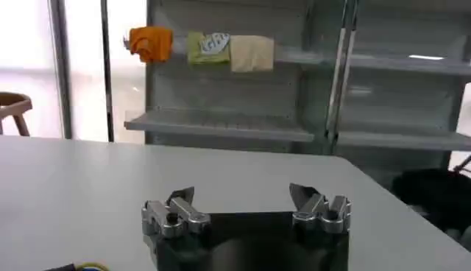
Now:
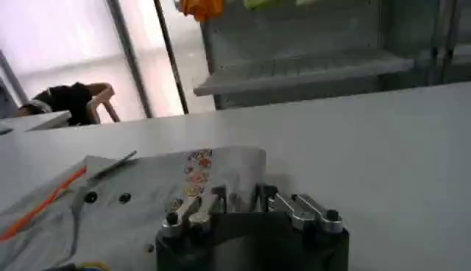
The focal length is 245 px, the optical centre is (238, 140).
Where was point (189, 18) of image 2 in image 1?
[135, 57]
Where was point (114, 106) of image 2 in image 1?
[27, 121]
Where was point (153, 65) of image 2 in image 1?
[87, 89]
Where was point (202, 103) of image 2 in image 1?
[132, 136]
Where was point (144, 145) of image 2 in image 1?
[53, 163]
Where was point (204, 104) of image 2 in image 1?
[134, 137]
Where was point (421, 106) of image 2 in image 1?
[297, 167]
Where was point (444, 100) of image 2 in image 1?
[314, 166]
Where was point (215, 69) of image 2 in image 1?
[152, 108]
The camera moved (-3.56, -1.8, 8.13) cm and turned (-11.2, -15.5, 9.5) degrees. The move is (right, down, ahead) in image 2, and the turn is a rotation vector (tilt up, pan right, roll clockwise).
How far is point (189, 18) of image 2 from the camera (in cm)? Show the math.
Same point in image 1: (135, 57)
Lens distortion: small
Without the rotation = (135, 57) rotated by (11.2, 15.5, -9.5) degrees = (186, 22)
Shift in y = 22 - 18 = 4 px, too small to triangulate
Depth by eye ≈ 154.2 cm
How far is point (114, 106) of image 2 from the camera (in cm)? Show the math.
Same point in image 1: (27, 121)
Lens distortion: small
Without the rotation = (27, 121) rotated by (11.2, 15.5, -9.5) degrees = (116, 104)
Shift in x = 116 - 114 = 2 px, too small to triangulate
Depth by eye ≈ 204.3 cm
